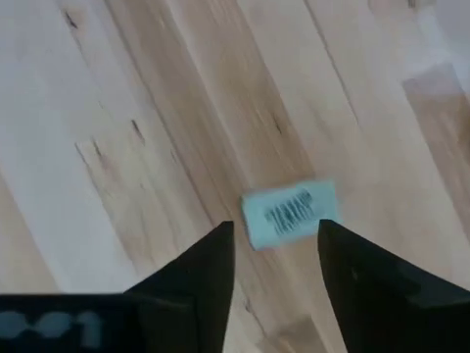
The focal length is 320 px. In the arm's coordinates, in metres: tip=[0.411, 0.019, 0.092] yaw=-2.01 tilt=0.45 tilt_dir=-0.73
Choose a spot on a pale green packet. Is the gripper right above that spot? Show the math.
Pale green packet: at (284, 211)
Where the gripper would land: (247, 221)
Error right in the image ≈ 0.024 m
Error up in the image ≈ 0.007 m
Image right, in the arm's axes = (cos(yaw), sin(yaw)) = (cos(-2.01), sin(-2.01)) = (-0.425, -0.905)
Image up, in the arm's axes = (-sin(yaw), cos(yaw)) = (0.905, -0.425)
Move = error right × image right + error up × image up = 0.024 × (-0.425, -0.905) + 0.007 × (0.905, -0.425) = (-0.004, -0.025) m
Goal = tip + move = (0.411, 0.019) + (-0.004, -0.025) = (0.407, -0.006) m
Length of the move = √((-0.004)² + (-0.025)²) = 0.025 m
Lined up (within 0.02 m)? 0.025 ≥ 0.02, so no
